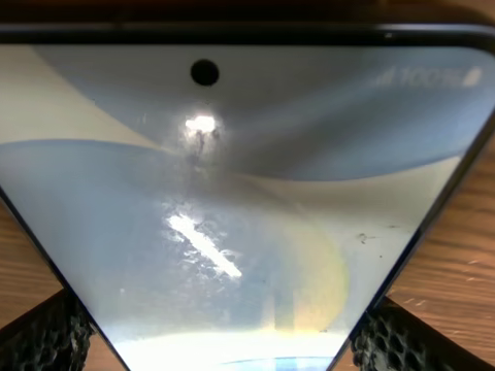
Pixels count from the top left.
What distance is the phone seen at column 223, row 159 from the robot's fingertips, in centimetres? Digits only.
5.3
